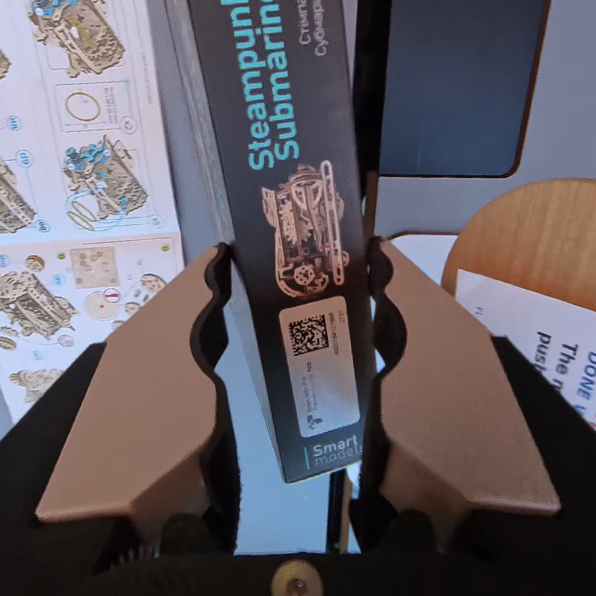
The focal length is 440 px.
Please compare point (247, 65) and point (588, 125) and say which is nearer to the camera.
point (247, 65)
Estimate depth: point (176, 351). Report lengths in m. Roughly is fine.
around 0.09 m
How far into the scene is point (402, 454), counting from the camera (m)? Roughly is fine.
around 0.07 m
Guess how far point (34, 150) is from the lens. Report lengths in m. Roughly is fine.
around 0.26 m
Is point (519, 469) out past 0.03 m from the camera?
yep
